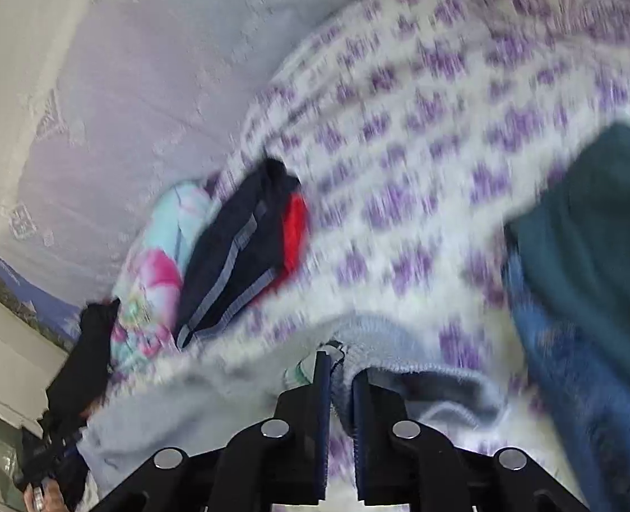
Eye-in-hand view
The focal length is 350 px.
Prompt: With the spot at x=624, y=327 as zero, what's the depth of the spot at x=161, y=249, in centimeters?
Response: 59.6cm

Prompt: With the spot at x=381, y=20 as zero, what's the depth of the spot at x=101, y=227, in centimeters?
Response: 50.0cm

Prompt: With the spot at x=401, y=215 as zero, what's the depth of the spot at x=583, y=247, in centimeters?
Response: -18.3cm

